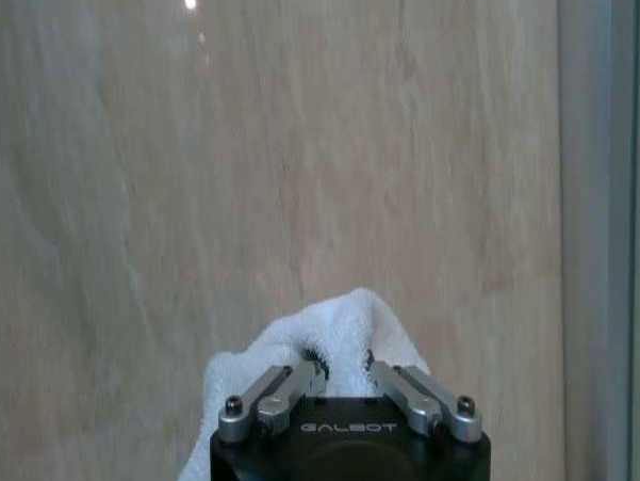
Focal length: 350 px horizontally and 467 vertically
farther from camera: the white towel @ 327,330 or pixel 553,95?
Pixel 553,95.
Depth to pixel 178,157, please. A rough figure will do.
26cm.
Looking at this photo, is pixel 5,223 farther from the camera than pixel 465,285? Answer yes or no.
No.
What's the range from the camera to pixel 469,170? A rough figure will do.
31cm.
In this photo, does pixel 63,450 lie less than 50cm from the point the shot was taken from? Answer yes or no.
Yes.
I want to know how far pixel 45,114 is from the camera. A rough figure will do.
24cm.
